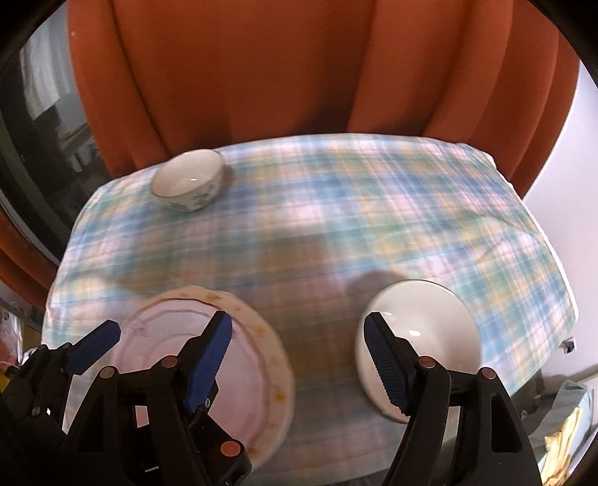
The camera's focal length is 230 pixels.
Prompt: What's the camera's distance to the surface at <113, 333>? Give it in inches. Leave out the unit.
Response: 5.0

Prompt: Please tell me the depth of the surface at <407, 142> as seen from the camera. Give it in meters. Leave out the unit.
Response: 0.475

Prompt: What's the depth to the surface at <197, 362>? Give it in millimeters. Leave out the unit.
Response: 75

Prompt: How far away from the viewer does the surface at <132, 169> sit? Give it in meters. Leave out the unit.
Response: 0.447

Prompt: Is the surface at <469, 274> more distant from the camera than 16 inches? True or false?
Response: false

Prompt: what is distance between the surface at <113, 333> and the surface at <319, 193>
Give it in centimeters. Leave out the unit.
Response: 34.8

